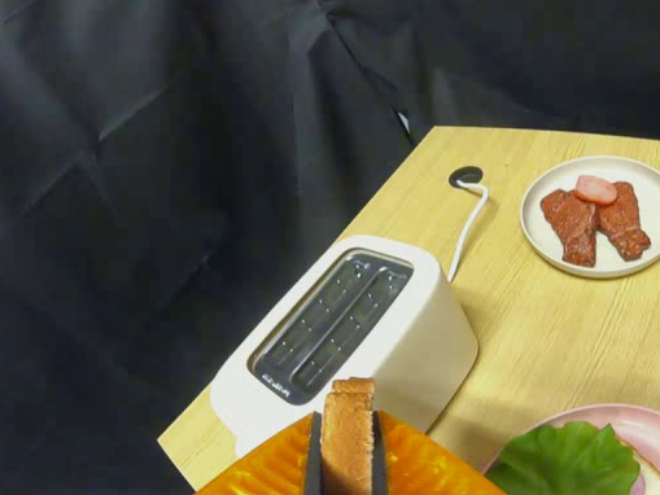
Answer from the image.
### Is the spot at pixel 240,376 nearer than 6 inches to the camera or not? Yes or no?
No.

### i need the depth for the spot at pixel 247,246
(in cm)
99.1 centimetres.

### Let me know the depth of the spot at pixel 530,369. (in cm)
37.1 centimetres.

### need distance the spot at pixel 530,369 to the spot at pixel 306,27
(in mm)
931 millimetres.

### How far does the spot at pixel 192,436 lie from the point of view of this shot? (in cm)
49.2 centimetres.

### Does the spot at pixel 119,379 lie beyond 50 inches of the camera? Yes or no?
No.

